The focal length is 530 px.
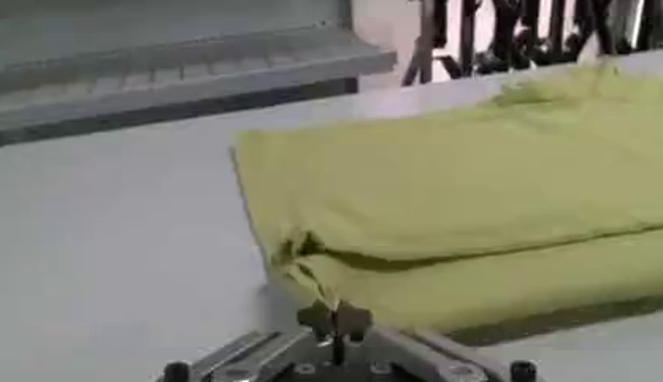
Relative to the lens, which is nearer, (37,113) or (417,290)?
(417,290)

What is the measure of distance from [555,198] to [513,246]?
0.068 meters

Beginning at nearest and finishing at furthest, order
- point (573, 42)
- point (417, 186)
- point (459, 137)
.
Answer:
point (417, 186) < point (459, 137) < point (573, 42)

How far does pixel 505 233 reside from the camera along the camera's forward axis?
309 mm

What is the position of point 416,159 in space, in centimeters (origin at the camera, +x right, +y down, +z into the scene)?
(6.5, -2.5, 41.2)

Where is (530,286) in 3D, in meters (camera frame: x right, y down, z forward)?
(0.096, 0.046, 0.260)

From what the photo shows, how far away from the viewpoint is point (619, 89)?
0.536 m

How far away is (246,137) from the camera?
46.6 centimetres

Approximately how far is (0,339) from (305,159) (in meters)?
0.243

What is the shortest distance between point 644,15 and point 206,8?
3.671 ft

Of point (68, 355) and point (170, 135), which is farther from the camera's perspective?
point (170, 135)

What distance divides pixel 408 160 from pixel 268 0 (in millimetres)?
1003

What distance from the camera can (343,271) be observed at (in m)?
0.283

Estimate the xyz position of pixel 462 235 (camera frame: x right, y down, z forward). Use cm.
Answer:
(7.5, 2.6, 30.8)

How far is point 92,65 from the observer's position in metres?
1.121

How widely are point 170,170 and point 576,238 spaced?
30.4 cm

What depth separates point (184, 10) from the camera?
4.042 feet

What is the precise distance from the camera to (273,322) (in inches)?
9.87

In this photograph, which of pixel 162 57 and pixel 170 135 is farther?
pixel 162 57

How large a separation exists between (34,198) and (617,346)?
39.5 cm

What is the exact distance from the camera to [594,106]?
1.633ft

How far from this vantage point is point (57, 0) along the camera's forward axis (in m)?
1.146

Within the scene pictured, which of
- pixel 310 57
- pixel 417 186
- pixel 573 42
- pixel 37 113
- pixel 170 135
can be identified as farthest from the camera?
pixel 573 42
